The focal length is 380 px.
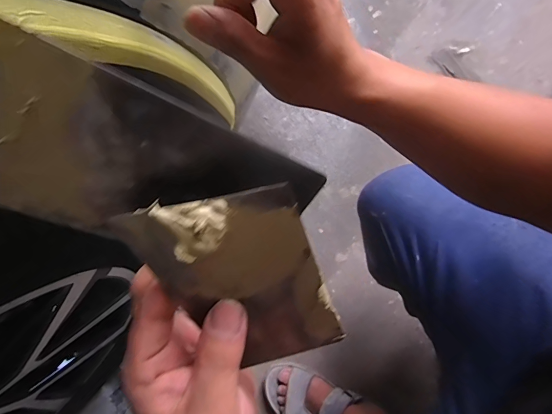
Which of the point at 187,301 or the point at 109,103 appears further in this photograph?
the point at 187,301

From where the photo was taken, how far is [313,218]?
78.6 centimetres

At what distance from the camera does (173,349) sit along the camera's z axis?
0.198 metres

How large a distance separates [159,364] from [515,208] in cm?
29.5

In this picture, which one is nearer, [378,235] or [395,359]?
[378,235]

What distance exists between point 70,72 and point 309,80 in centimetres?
14.7

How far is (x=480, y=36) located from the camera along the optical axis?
86.1 centimetres

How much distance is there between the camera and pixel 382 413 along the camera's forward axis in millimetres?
656

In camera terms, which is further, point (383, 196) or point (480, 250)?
point (383, 196)

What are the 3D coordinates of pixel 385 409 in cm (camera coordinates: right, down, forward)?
(19.4, 36.0, 66.9)

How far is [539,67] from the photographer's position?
823 millimetres

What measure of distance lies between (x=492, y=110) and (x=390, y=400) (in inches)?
22.85

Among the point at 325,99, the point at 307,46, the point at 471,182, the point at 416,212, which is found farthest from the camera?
the point at 416,212

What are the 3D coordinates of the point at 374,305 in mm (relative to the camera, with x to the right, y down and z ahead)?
(196, 196, 745)

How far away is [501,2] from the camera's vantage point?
0.871 meters

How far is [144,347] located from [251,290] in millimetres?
58

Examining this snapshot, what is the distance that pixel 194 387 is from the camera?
0.182 metres

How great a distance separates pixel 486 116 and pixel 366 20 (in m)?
0.699

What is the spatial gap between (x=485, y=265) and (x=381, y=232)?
129 millimetres

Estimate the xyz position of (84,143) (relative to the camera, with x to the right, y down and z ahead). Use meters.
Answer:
(-0.072, -0.024, 0.141)

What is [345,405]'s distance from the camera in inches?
25.07

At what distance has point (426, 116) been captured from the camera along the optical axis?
0.271 m

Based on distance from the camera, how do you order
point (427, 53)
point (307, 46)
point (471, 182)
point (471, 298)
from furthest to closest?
1. point (427, 53)
2. point (471, 298)
3. point (471, 182)
4. point (307, 46)
